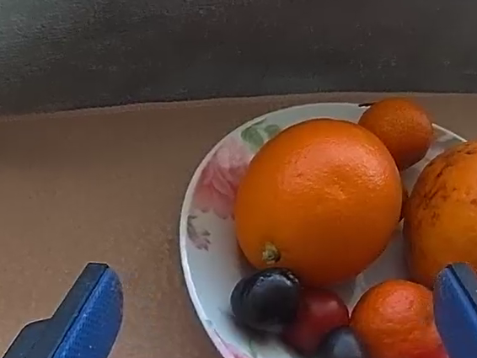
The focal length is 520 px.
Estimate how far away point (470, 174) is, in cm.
19.5
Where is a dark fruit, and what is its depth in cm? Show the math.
Location: (267, 297)
Edge pixels: (231, 300), (299, 300)
Size in pixels = 299 − 231 = 68 px
True size ≈ 2.4 cm
Distance from the camera = focal length × true size / size in pixels = 520 × 2.4 / 68 = 18.4 cm
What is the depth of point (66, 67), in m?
0.216
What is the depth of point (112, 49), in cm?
21.9
